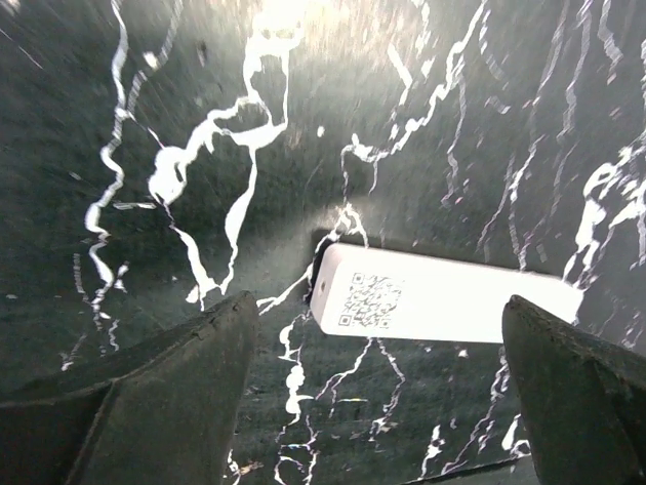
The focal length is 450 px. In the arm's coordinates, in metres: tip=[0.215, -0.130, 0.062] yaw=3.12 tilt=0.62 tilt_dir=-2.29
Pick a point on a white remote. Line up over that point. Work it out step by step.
White remote: pixel (389, 294)
Going straight down, the gripper lands at: (344, 262)
Offset right in the image ≈ 0.019 m
Offset up in the image ≈ -0.019 m
Image right, in the arm's axes = (cos(yaw), sin(yaw)) = (cos(3.12), sin(3.12)) = (-1.000, 0.022)
Image up, in the arm's axes = (-sin(yaw), cos(yaw)) = (-0.022, -1.000)
Move = offset right · image right + offset up · image up = 0.019 · (-1.000, 0.022) + (-0.019) · (-0.022, -1.000) = (-0.019, 0.019) m
Target = tip + move = (0.215, -0.130) + (-0.019, 0.019) = (0.196, -0.111) m
Distance to move = √((-0.019)² + 0.019²) = 0.027 m
Already lined up (within 0.02 m)? 0.027 ≥ 0.02, so no
